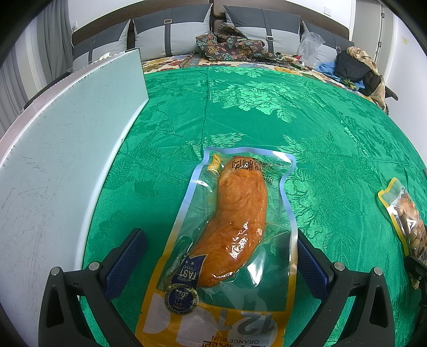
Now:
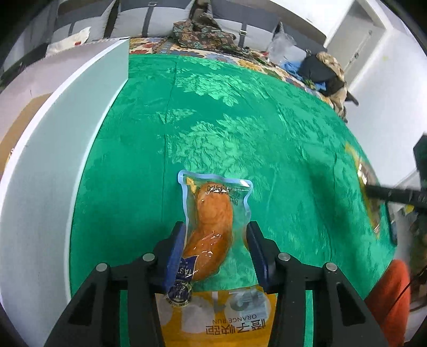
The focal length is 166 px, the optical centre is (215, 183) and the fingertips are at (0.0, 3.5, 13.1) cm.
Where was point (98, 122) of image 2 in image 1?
[109, 159]
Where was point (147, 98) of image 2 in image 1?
[173, 121]
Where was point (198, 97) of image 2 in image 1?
[243, 114]
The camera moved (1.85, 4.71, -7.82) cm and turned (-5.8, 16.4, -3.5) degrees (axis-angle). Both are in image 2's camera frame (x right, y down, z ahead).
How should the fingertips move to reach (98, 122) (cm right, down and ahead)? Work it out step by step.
In image 1: (109, 159)
Lens distortion: too large to triangulate
Depth ≈ 18.2 cm
Right of the camera ≈ -16.9 cm
Down from the camera ≈ -8.8 cm
From the fingertips = (right, down, depth) − fingertips = (-16.9, -8.8, 18.2) − (0.0, 3.5, 13.1) = (-16.9, -12.3, 5.1) cm
If I closed now, would that point be between the fingertips? no
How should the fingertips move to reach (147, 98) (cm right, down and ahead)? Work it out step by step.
In image 1: (173, 121)
Lens distortion: too large to triangulate
Depth ≈ 24.6 cm
Right of the camera ≈ -12.1 cm
Down from the camera ≈ -15.1 cm
From the fingertips = (right, down, depth) − fingertips = (-12.1, -15.1, 24.6) − (0.0, 3.5, 13.1) = (-12.1, -18.6, 11.5) cm
If I closed now, would that point be between the fingertips? no
